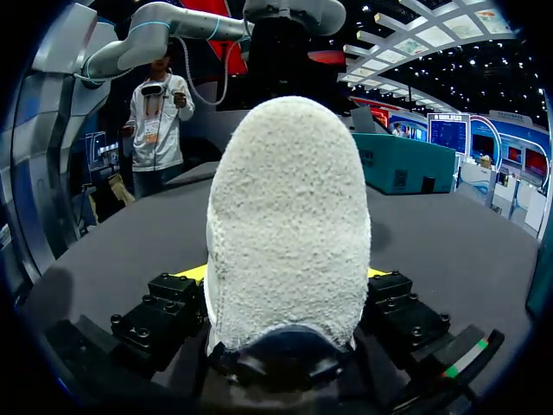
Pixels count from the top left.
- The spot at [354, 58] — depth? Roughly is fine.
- 424 centimetres
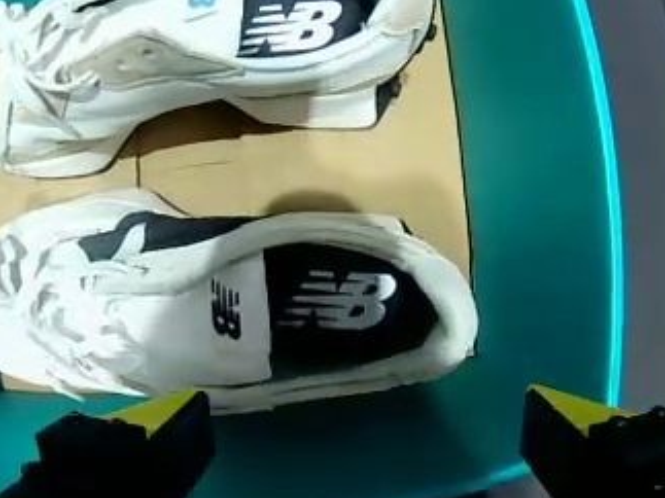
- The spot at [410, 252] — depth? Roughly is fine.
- 17 centimetres
